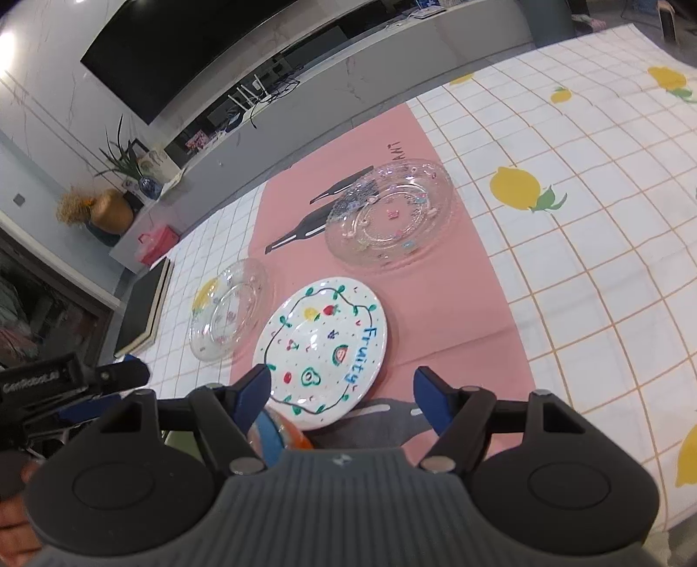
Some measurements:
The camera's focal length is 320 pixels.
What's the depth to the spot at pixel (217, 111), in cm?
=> Approximately 156.0 cm.
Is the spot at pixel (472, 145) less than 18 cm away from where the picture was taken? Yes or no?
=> No.
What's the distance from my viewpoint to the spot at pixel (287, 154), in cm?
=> Approximately 158.2 cm.
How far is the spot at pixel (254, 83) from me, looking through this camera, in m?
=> Approximately 1.431 m.
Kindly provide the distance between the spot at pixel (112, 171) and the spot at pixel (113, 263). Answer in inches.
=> Approximately 31.8 in.
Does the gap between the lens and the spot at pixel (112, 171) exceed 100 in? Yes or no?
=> No.
